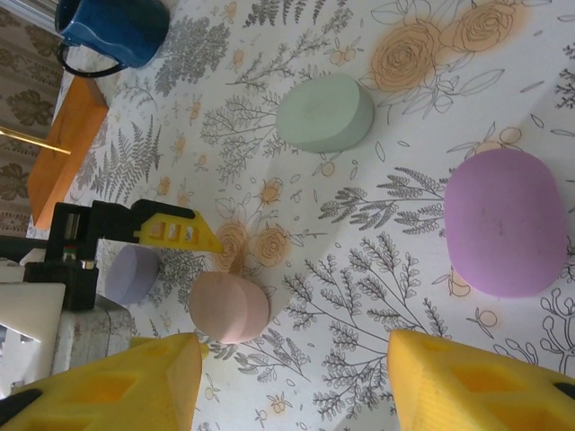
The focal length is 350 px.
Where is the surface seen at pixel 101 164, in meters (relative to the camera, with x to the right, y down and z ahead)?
(-0.238, -0.064, 0.439)

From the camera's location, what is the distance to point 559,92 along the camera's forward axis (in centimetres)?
15.1

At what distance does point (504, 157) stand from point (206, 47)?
0.963 feet

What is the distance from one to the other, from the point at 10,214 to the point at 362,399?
70.9 centimetres

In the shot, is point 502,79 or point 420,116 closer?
point 502,79

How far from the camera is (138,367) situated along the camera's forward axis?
0.072 meters

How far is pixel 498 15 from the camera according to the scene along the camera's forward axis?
0.568ft

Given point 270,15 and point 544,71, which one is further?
point 270,15

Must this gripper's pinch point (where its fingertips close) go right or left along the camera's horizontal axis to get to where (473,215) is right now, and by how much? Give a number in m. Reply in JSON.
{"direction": "right", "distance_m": 0.072}

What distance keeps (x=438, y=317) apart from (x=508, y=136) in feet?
0.295

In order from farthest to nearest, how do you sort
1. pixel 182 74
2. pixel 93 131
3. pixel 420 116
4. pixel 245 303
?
pixel 93 131, pixel 182 74, pixel 245 303, pixel 420 116

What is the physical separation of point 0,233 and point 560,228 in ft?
2.578

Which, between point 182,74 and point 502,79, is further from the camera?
point 182,74

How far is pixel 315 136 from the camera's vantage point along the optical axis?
201 millimetres

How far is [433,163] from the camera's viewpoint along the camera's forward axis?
0.180m

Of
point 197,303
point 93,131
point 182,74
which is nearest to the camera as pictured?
point 197,303

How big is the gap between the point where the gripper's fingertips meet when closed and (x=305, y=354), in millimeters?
122

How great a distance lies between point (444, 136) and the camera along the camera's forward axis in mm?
179

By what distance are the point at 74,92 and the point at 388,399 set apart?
1.831ft

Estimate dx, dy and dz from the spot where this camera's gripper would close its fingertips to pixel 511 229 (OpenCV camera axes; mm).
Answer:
(82, -30, 37)

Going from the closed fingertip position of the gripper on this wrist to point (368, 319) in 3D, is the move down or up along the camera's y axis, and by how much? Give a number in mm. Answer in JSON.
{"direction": "down", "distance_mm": 20}

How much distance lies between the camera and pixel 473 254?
0.452 ft

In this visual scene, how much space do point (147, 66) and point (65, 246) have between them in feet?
0.990

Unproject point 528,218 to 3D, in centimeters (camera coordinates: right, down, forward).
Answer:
(8.8, 0.1, 12.8)

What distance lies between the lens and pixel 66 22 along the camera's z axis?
0.377 metres

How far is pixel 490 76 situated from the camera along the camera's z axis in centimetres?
17.0

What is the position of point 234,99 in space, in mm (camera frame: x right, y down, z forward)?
(-46, -97, 293)
